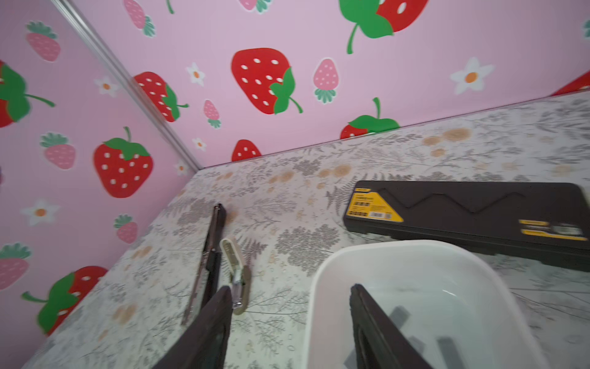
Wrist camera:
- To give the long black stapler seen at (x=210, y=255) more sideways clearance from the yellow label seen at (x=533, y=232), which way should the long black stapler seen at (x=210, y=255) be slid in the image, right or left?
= left
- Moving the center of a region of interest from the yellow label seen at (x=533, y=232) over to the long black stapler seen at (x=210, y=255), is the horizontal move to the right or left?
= left
